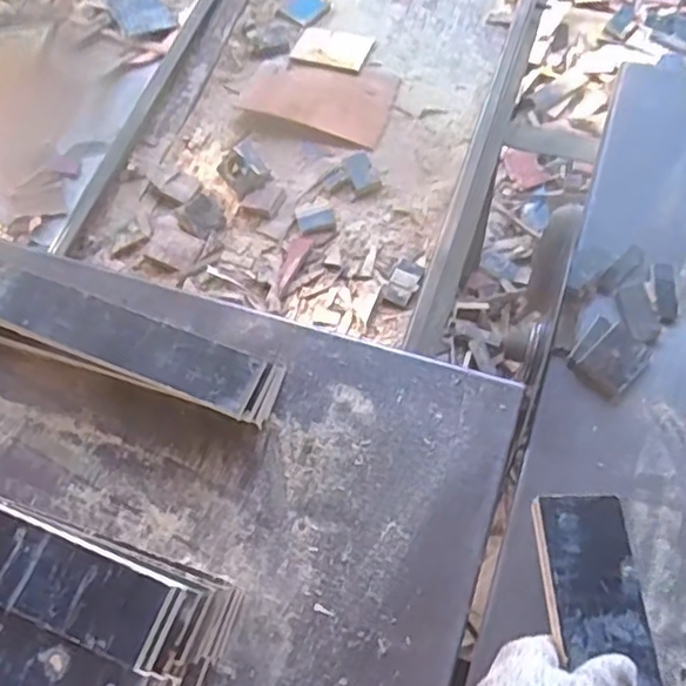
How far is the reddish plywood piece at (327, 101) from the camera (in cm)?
100.9
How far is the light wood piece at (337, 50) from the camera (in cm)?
103.8
